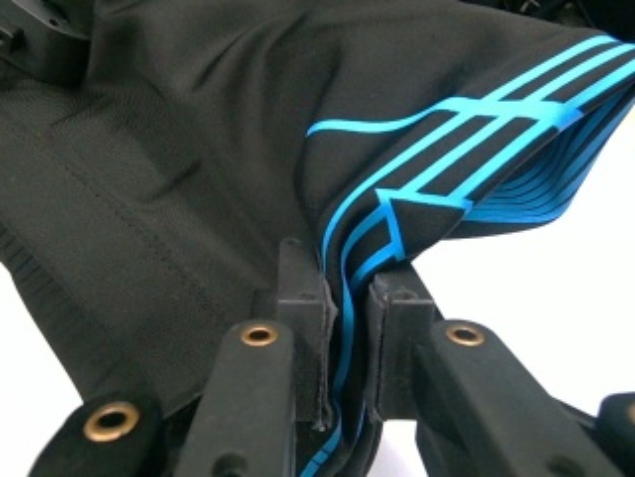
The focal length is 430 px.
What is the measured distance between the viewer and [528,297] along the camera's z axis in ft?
0.806

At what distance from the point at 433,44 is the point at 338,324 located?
6.6cm

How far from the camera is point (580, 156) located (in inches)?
3.89

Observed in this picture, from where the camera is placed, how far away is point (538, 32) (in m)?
0.096

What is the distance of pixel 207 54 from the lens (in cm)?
13.0

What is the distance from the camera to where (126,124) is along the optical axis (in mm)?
144

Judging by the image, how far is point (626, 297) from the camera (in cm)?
24.6

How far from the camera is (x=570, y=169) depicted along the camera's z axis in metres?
0.100

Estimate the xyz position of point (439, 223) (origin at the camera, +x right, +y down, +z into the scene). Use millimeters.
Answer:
(23, -3, 84)

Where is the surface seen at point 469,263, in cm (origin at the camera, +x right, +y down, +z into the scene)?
(9.0, 1.5, 26.0)

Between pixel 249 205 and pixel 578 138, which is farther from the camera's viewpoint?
pixel 249 205

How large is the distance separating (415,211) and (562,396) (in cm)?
18.1

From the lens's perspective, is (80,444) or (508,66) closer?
(80,444)

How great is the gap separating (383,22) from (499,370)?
89 mm

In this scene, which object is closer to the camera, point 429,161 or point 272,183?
point 429,161

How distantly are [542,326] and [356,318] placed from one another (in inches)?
7.35

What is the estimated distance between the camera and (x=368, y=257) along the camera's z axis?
0.087m

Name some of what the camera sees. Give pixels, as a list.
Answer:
- garment [127,179]
